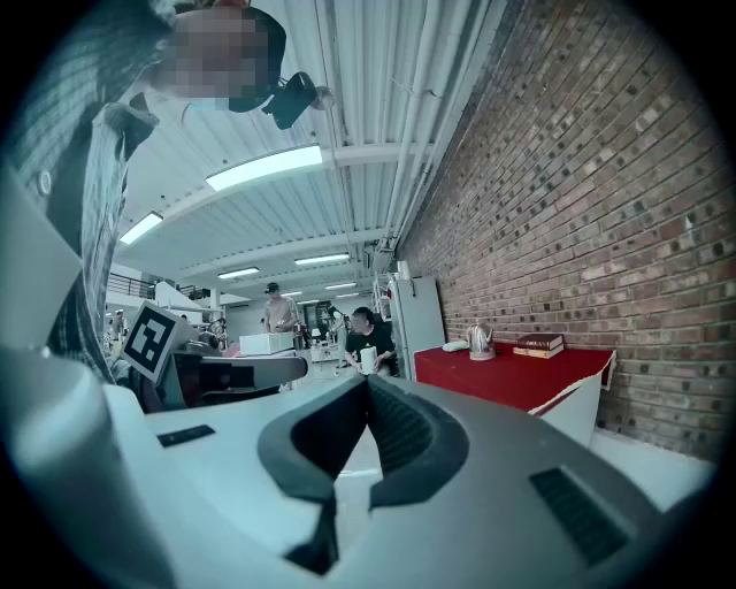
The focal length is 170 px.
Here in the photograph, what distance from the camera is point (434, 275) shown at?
2224 millimetres

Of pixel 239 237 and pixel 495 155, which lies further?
pixel 239 237

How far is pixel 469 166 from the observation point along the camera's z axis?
3.543 ft

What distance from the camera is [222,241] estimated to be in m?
2.778

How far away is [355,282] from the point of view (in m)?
4.443

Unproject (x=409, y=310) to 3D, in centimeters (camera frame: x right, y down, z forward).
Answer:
(51.3, 20.9, 200.1)

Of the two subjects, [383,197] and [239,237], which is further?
[239,237]

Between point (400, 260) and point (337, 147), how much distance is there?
8.939ft

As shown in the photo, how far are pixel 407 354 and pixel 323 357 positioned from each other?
284.4 cm

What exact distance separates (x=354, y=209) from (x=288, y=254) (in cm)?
184.0

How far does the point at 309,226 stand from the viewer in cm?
298.3

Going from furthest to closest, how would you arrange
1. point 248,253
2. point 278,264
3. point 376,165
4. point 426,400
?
point 278,264 > point 248,253 > point 376,165 > point 426,400

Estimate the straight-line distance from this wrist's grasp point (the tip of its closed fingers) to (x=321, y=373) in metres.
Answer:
4.104

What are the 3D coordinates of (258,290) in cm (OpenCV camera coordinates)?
(-301.5, -5.3, 434.0)

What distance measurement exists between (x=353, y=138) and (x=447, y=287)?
1928 mm

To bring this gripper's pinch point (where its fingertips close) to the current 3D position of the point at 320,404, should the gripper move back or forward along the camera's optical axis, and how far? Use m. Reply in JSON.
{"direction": "back", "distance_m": 0.035}

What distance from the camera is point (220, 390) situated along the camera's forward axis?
0.362ft

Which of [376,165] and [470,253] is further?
[376,165]

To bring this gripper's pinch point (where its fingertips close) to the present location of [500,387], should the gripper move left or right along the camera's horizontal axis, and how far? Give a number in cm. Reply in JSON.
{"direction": "right", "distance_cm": 50.4}

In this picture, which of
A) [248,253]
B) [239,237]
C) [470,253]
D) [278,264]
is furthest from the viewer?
[278,264]

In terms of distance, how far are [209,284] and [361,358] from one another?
514.1 centimetres

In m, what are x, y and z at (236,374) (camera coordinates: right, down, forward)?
(-0.111, 0.070, 0.118)

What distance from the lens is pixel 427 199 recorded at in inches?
78.48

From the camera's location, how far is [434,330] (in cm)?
197.3

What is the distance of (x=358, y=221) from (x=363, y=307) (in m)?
1.919

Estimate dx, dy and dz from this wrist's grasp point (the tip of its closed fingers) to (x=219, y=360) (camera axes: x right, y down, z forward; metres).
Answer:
(-0.118, 0.005, 0.008)

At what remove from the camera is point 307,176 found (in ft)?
6.128
